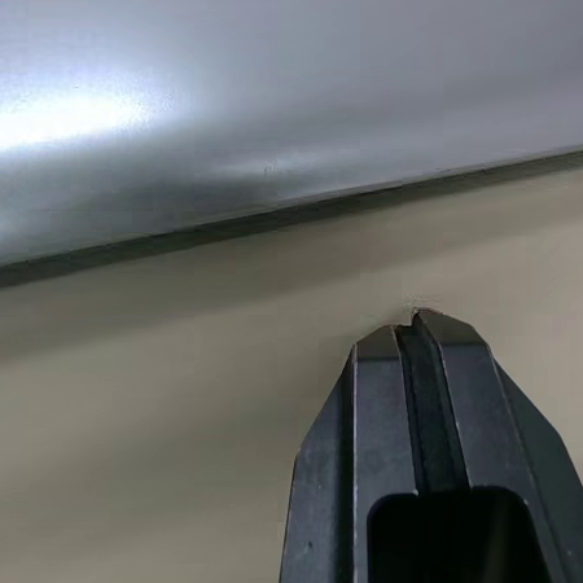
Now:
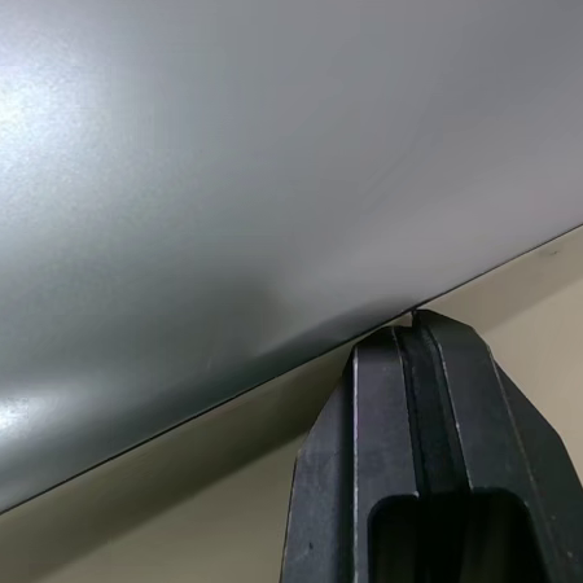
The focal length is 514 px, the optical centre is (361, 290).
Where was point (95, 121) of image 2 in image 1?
out of view
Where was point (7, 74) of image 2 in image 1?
out of view
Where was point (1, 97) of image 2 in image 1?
out of view
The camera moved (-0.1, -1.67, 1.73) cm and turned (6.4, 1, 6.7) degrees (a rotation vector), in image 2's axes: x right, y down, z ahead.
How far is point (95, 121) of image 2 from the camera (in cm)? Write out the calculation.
In image 1: out of view, so can't triangulate
Estimated depth ≈ 7.4 cm
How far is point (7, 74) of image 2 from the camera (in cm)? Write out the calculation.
In image 1: out of view, so can't triangulate
Estimated depth ≈ 6.9 cm
